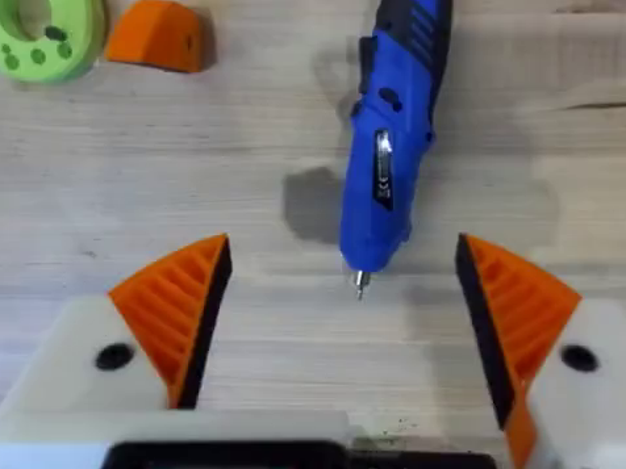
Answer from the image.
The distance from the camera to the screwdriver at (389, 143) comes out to 29 cm.
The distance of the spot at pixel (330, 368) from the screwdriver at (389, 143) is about 19 cm.
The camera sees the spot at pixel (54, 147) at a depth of 36 cm.
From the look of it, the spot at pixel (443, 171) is 33 cm from the camera.
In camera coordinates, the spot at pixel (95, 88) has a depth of 35 cm.
